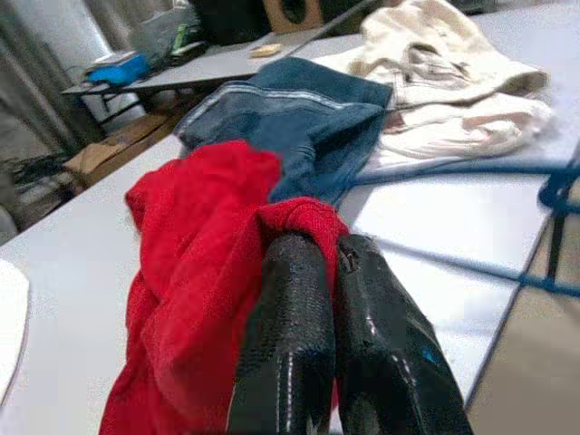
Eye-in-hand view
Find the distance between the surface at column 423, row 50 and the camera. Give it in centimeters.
The depth is 48 cm.

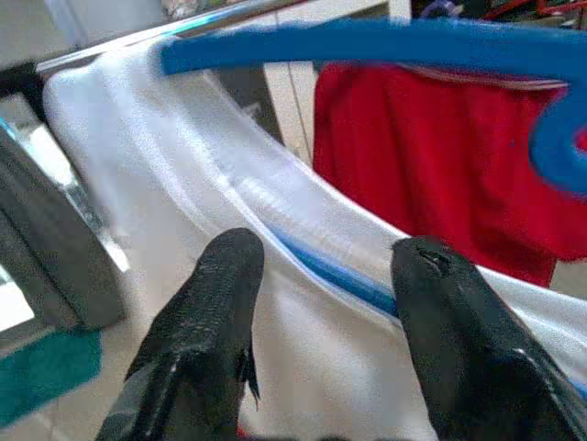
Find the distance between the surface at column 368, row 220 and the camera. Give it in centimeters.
The depth is 11 cm.

